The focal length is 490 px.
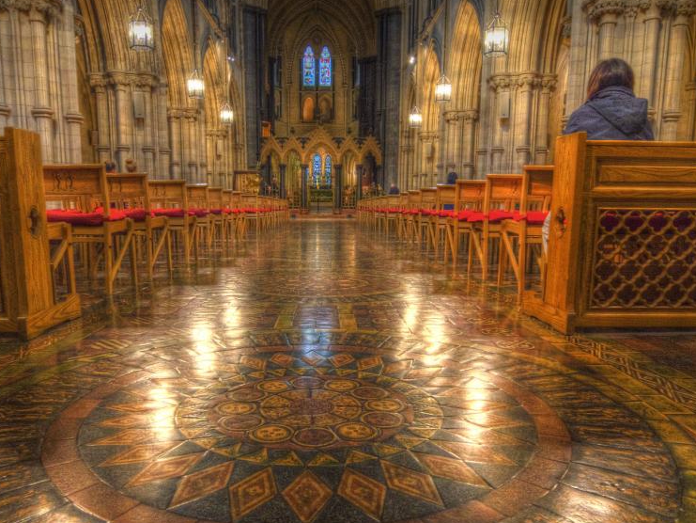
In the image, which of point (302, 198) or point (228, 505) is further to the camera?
point (302, 198)

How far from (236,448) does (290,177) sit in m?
36.7

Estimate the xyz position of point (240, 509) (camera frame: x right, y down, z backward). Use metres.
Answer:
(-0.31, 0.70, -1.35)

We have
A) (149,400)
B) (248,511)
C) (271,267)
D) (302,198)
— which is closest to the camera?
(248,511)

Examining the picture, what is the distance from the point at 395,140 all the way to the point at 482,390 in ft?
95.2

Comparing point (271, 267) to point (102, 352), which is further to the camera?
point (271, 267)

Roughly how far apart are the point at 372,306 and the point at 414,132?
21699 millimetres

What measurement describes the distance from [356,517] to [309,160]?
100 ft

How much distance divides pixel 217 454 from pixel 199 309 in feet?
7.74

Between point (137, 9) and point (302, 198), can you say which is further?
point (302, 198)

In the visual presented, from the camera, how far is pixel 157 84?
12.9m

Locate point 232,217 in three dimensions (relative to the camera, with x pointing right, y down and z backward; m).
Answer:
(-2.43, -0.90, -9.98)

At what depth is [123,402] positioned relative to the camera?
6.70ft

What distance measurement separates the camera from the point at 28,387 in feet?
7.10

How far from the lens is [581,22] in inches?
365

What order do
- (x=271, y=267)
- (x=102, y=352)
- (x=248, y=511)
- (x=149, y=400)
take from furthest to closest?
(x=271, y=267) > (x=102, y=352) > (x=149, y=400) > (x=248, y=511)

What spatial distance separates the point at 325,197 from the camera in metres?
33.1

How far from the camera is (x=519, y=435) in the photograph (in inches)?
73.6

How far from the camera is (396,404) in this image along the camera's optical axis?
6.93 ft

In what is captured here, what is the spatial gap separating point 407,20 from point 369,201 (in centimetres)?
1477

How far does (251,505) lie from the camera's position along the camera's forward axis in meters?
1.36

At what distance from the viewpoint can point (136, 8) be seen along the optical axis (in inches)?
465

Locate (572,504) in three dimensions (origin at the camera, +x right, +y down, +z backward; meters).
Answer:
(0.63, 0.69, -1.44)
